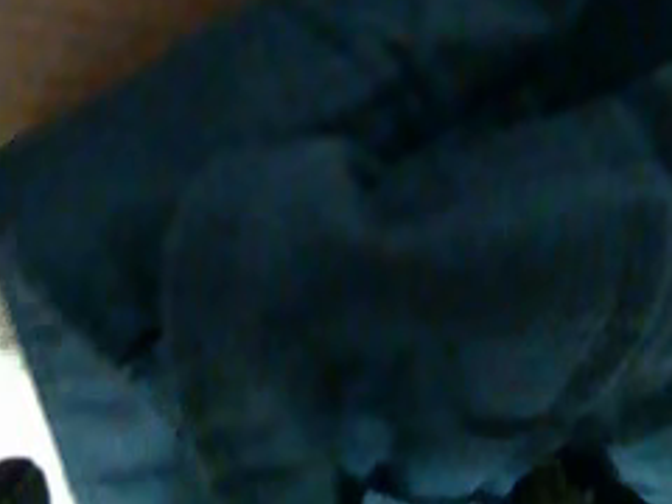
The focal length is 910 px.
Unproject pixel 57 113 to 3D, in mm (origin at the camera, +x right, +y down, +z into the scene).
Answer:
(-35, -17, 111)

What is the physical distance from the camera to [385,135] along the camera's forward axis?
0.112m

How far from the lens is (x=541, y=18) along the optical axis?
0.362 feet

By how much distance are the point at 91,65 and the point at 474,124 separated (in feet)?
0.157

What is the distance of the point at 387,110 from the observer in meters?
0.111

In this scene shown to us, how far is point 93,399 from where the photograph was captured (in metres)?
0.117

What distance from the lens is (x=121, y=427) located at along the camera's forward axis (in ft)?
0.384

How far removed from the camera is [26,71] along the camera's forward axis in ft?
0.355

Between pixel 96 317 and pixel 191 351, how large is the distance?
13mm

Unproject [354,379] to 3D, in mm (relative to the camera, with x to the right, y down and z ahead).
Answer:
(2, 14, 106)

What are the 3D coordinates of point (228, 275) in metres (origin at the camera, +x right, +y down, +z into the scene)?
(-0.013, 0.003, 0.106)

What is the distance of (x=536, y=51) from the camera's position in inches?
4.39

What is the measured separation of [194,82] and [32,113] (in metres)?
0.021

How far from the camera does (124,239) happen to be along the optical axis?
108 millimetres

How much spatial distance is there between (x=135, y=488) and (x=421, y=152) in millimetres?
57

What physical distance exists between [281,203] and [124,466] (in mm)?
42

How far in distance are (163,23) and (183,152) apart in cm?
1.6

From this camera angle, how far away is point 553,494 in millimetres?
92
